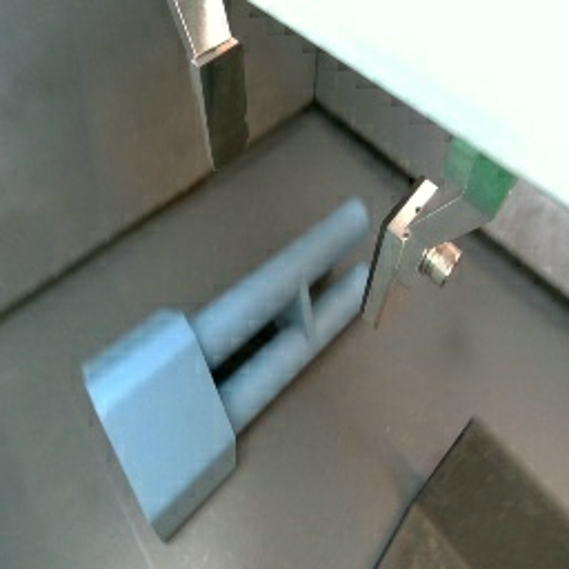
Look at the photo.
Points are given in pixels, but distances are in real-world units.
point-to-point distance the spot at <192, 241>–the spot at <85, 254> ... 6.7 cm.
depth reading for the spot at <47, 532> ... 15.6 cm.
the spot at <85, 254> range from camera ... 21.9 cm.
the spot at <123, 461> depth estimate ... 12.4 cm.
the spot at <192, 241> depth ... 23.8 cm.
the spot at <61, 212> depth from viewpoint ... 21.0 cm.
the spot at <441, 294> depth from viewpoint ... 22.6 cm.
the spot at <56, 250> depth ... 21.0 cm.
